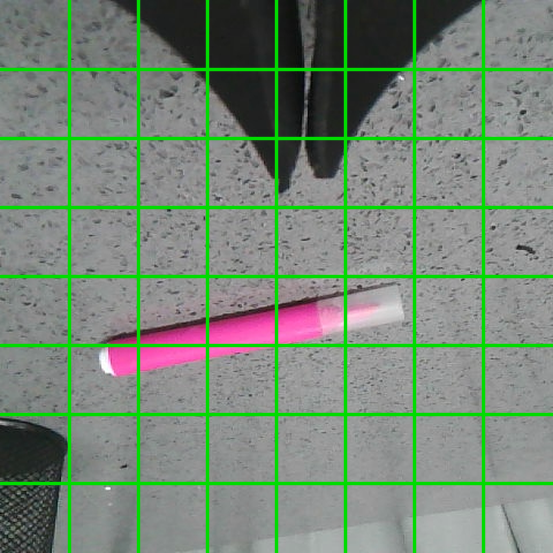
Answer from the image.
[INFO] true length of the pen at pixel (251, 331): 0.129 m
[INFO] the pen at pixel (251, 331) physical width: 0.016 m
